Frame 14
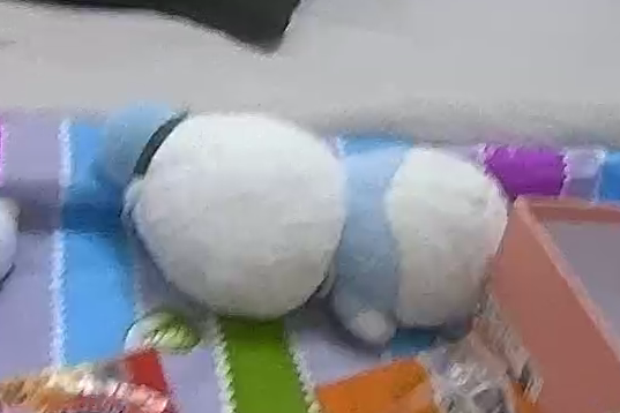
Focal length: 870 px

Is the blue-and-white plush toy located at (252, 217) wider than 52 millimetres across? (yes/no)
yes
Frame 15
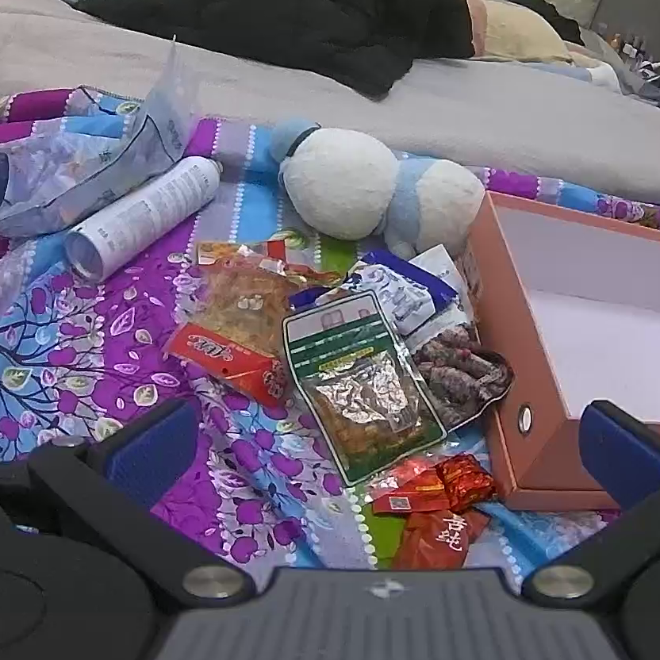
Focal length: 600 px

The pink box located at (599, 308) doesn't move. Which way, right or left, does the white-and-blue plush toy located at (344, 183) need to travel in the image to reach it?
right
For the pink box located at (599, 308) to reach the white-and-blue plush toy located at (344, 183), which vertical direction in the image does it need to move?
up
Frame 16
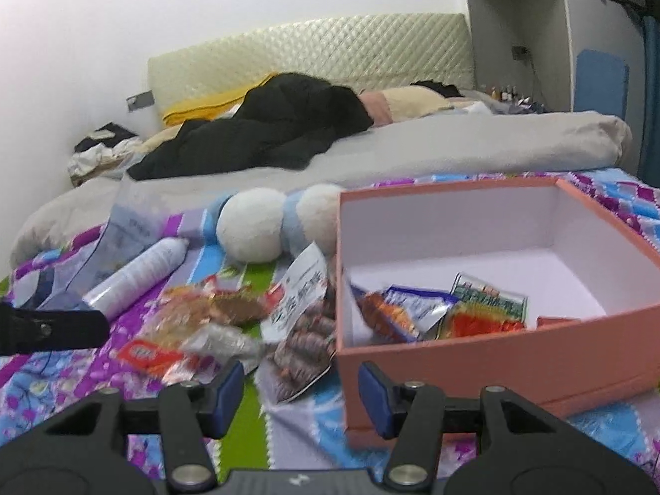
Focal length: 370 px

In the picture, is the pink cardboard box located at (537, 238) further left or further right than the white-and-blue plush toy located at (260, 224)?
right
